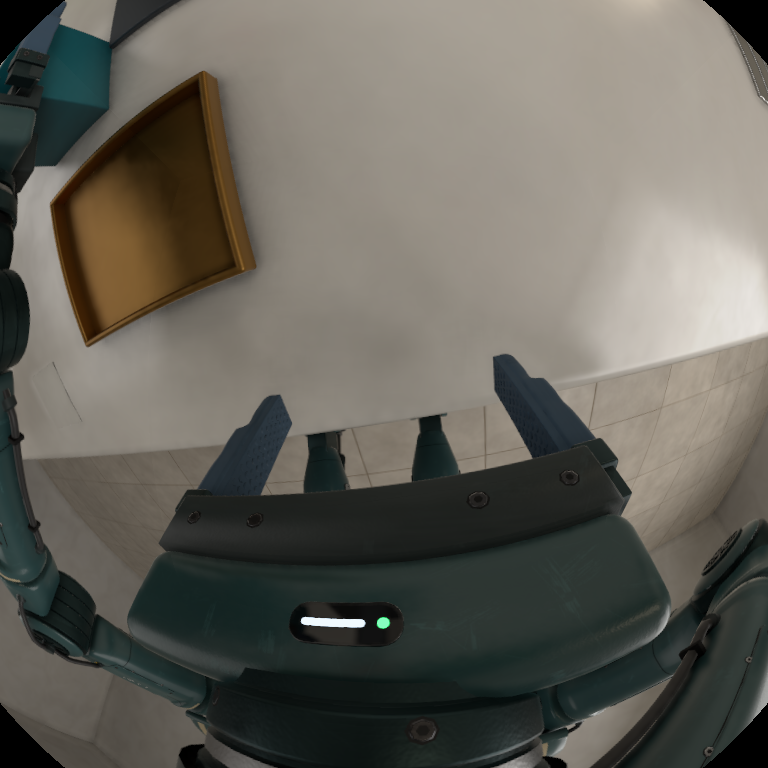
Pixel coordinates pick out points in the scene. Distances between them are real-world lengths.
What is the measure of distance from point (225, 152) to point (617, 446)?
202.6 cm

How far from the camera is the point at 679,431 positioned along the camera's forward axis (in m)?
1.359

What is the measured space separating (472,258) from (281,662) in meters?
0.181

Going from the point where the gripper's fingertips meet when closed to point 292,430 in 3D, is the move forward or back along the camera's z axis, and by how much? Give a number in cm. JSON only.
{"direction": "forward", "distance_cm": 6.2}

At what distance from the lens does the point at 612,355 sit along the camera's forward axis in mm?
178

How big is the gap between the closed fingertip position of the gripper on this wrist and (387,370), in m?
0.038

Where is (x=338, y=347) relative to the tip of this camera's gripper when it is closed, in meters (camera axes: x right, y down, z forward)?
(-0.029, -0.026, 0.029)

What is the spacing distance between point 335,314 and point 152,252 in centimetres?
13.7

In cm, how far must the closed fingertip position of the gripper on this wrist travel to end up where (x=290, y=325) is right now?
7.4

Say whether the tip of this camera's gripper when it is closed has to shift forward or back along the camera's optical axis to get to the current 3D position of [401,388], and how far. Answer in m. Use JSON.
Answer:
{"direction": "forward", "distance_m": 0.041}

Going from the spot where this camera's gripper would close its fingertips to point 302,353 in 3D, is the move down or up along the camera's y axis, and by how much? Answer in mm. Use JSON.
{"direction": "up", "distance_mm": 23}

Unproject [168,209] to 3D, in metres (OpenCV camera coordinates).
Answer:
(-0.136, -0.110, 0.133)

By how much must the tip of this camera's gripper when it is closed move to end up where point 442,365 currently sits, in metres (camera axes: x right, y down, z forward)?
(0.035, -0.016, 0.033)

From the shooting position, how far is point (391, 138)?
0.405ft

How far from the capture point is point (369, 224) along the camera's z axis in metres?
0.147

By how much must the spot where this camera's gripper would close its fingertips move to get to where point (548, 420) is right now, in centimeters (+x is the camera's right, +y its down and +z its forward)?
(5.4, 0.8, -6.2)

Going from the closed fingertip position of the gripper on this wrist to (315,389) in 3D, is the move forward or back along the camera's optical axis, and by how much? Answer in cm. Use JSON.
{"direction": "forward", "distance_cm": 4.3}

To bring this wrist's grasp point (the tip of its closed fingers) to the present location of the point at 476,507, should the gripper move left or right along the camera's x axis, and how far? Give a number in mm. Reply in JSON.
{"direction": "right", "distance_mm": 17}

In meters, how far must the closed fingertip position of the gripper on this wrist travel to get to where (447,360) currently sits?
0.053

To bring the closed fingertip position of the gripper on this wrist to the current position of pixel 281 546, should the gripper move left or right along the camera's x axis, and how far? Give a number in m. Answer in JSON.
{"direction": "left", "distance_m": 0.022}
